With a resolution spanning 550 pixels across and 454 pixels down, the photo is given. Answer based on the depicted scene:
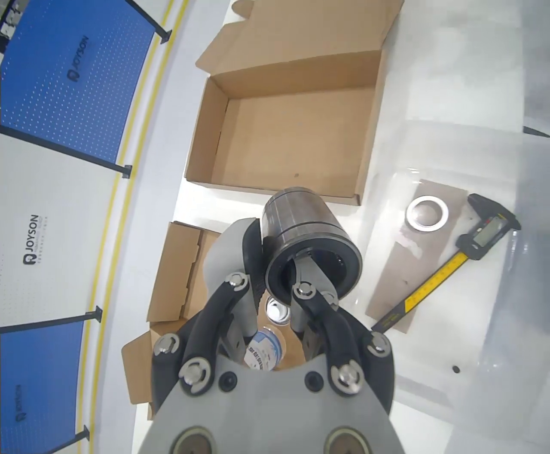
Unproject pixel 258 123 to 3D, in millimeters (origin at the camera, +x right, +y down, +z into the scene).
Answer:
(-25, -229, 412)

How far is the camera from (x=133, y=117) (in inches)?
78.46

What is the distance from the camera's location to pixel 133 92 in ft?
6.29

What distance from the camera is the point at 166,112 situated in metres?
1.81

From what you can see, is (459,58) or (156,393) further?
(459,58)

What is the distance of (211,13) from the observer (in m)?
1.69

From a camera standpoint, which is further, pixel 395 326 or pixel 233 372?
pixel 395 326

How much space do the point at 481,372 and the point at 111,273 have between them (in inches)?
98.22

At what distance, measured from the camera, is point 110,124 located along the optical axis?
5.953ft

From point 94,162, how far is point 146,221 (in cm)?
73.9

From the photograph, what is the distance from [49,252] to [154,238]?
35.50 inches

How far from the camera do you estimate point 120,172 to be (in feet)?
6.39

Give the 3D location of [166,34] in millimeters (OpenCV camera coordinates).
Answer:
(-1078, -2075, 1962)

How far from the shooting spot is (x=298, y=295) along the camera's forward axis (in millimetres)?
92

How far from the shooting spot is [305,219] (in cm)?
11.8

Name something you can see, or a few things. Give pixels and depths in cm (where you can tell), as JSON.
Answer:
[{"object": "metal can", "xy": [276, 309]}, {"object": "sleeve", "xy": [309, 240], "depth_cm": 10.7}, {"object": "white-capped bottle", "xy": [264, 351], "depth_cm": 28.6}, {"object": "grey plate", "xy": [413, 258], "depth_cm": 28.7}]

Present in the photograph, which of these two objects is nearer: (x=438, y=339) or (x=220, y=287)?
(x=220, y=287)
